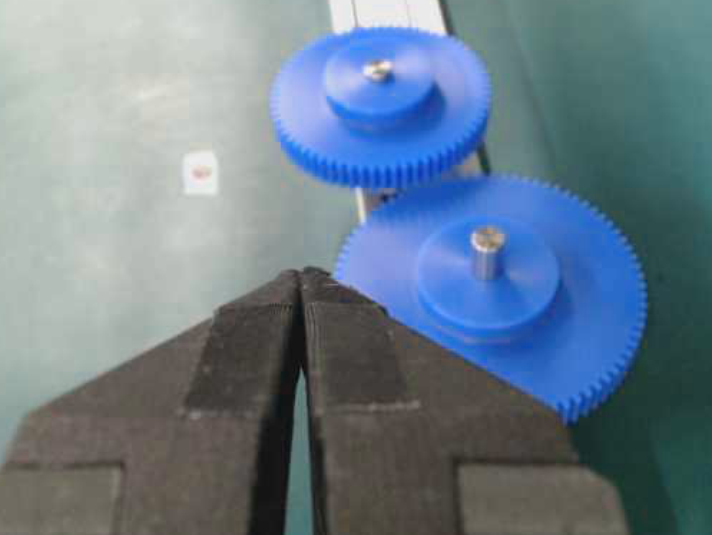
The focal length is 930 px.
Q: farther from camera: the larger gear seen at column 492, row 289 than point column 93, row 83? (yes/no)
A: no
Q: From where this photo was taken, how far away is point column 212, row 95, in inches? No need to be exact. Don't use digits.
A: twenty-one inches
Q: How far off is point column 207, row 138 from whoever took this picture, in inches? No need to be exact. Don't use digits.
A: twenty inches
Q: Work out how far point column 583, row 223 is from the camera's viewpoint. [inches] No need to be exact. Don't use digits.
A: fifteen inches
